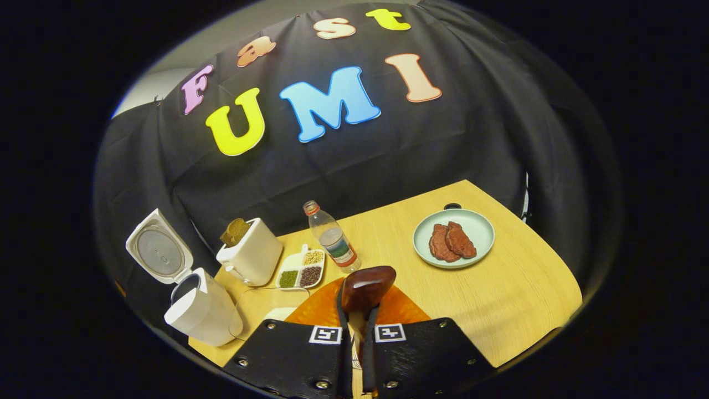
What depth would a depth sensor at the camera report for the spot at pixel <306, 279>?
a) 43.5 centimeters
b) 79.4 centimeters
a) 43.5 centimeters
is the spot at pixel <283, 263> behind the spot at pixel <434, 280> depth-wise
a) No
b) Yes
b) Yes
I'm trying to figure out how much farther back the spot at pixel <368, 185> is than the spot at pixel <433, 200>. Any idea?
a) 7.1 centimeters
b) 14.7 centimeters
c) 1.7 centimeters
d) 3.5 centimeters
b) 14.7 centimeters
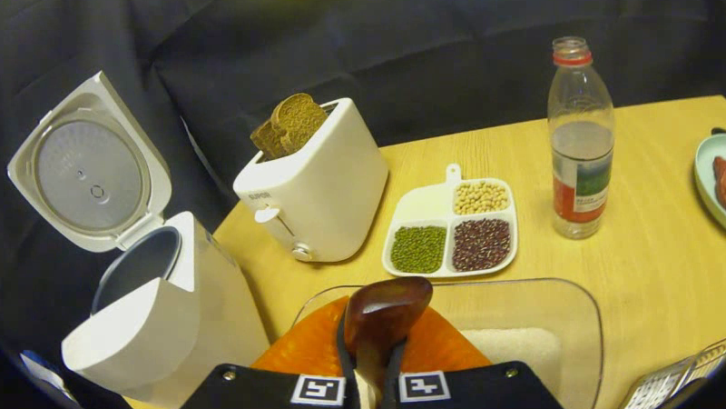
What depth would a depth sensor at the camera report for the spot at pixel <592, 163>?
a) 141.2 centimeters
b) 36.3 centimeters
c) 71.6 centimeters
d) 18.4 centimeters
d) 18.4 centimeters
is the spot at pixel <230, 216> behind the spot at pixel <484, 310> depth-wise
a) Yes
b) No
a) Yes
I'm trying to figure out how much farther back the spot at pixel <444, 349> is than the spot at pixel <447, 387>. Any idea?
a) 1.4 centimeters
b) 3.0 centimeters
b) 3.0 centimeters
